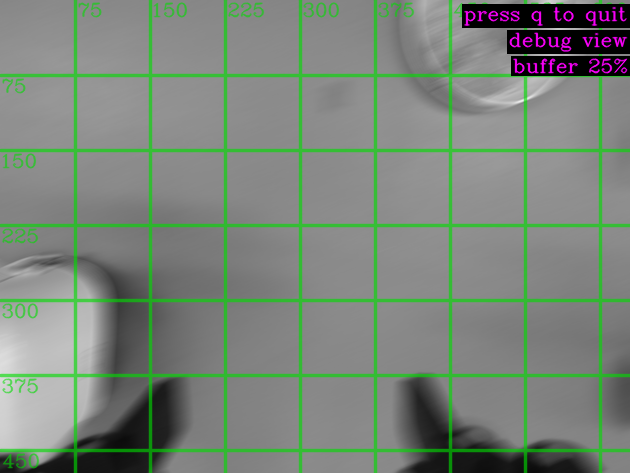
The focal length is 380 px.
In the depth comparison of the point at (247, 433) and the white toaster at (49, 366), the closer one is the white toaster at (49, 366).
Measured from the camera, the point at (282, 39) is 450 mm away.
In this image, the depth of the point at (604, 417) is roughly 541 mm.
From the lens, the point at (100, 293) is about 490 mm away.
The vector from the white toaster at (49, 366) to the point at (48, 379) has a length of 15 mm.
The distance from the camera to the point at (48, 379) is 406 mm.
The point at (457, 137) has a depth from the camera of 469 mm.
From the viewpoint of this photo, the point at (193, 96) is 462 mm away.
